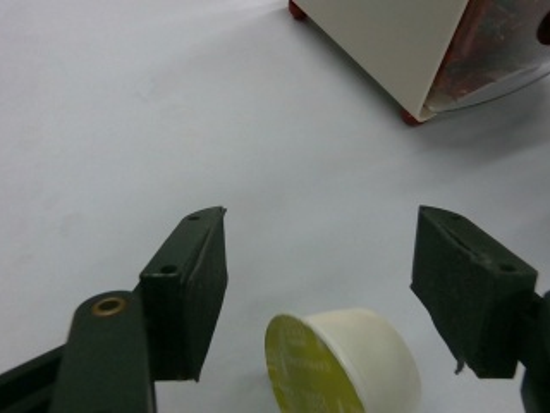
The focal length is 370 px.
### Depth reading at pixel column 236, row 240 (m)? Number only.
0.171

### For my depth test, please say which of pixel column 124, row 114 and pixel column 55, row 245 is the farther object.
pixel column 124, row 114

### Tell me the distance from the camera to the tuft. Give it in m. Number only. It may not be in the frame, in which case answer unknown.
unknown

